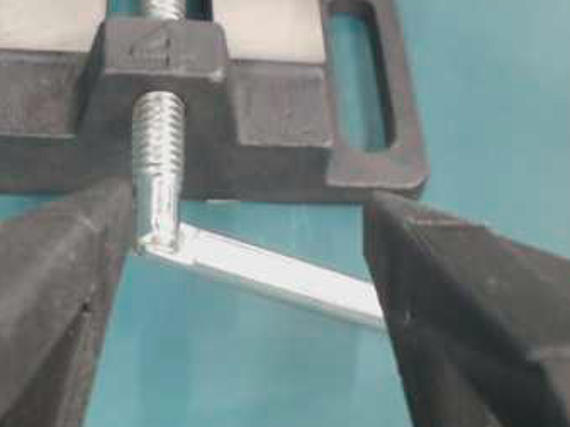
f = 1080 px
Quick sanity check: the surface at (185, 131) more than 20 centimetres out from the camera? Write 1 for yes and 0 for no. 1
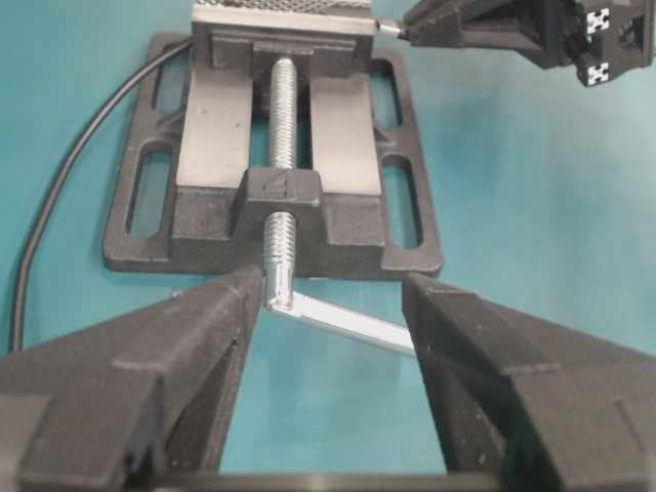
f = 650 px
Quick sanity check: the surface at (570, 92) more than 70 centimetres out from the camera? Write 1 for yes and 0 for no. 0
